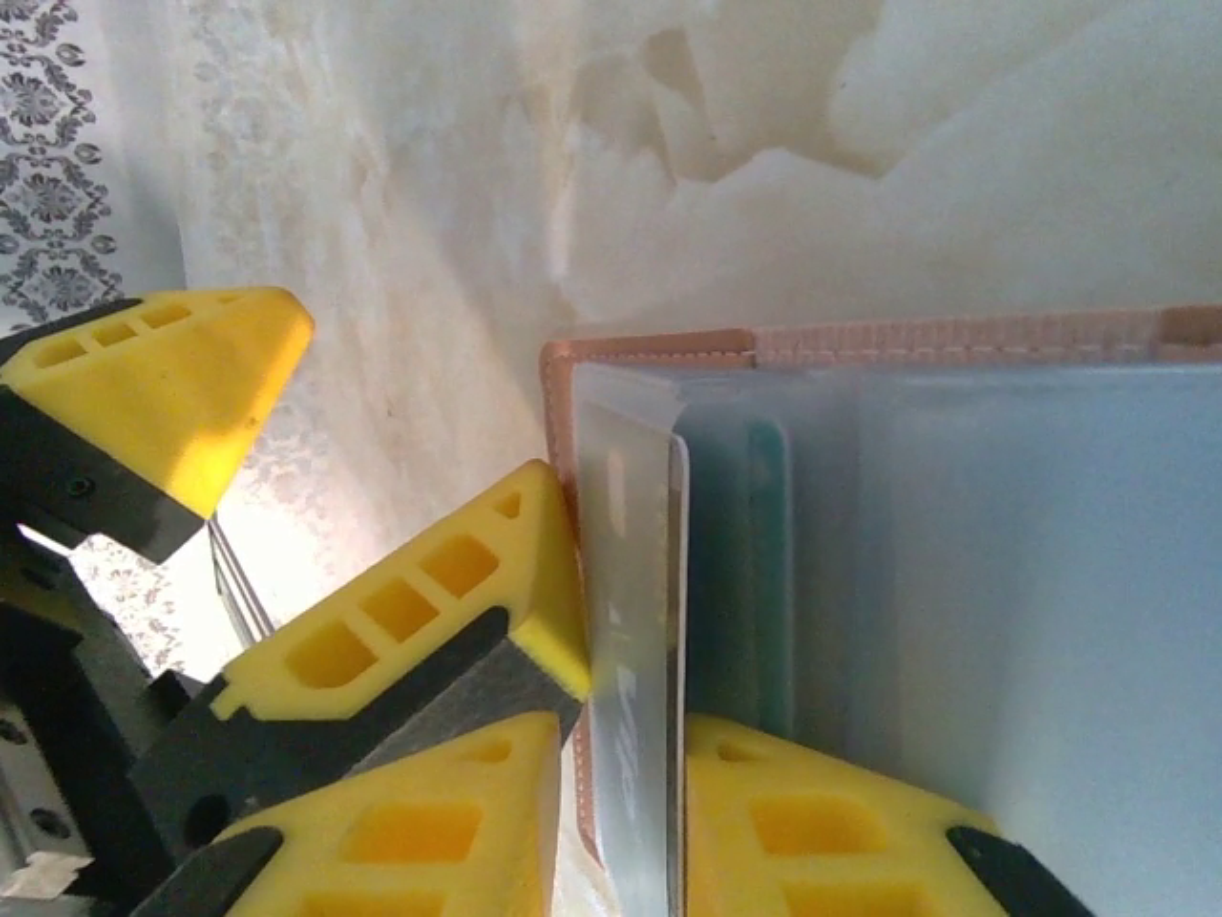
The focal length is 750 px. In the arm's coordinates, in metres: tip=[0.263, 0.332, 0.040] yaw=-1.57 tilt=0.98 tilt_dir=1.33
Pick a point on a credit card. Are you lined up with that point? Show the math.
Credit card: at (634, 575)
Going straight down, the gripper lands at: (692, 717)
Gap right in the picture ≈ -0.011 m
Gap up in the picture ≈ 0.017 m
Picture right, in the arm's axes = (cos(yaw), sin(yaw)) = (cos(-1.57), sin(-1.57)) = (0.001, -1.000)
Picture up, in the arm's axes = (-sin(yaw), cos(yaw)) = (1.000, 0.001)
Move = gap right × picture right + gap up × picture up = -0.011 × (0.001, -1.000) + 0.017 × (1.000, 0.001) = (0.017, 0.011) m
New position = tip + move = (0.263, 0.332) + (0.017, 0.011) = (0.280, 0.343) m
Distance to move = √(0.017² + 0.011²) = 0.02025 m
Lined up (within 0.02 m)? 0.02025 ≥ 0.02, so no
